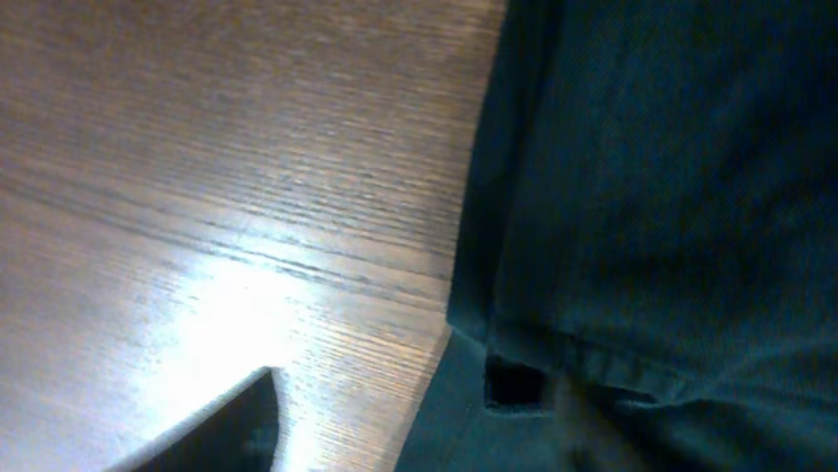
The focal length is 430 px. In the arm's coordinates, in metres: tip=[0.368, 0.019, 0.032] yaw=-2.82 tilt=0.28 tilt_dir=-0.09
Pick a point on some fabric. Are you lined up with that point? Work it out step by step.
Fabric: pixel (644, 282)
Spot straight below the gripper: (449, 306)
Error right in the image ≈ 0.052 m
Error up in the image ≈ 0.016 m
Image right, in the arm's axes = (cos(yaw), sin(yaw)) = (cos(-2.82), sin(-2.82)) = (-0.949, -0.316)
Image up, in the arm's axes = (-sin(yaw), cos(yaw)) = (0.316, -0.949)
Move = error right × image right + error up × image up = 0.052 × (-0.949, -0.316) + 0.016 × (0.316, -0.949) = (-0.044, -0.032) m
New position = tip + move = (0.368, 0.019) + (-0.044, -0.032) = (0.324, -0.013) m
Length of the move = √((-0.044)² + (-0.032)²) = 0.054 m
Lined up (within 0.02 m)? 0.054 ≥ 0.02, so no
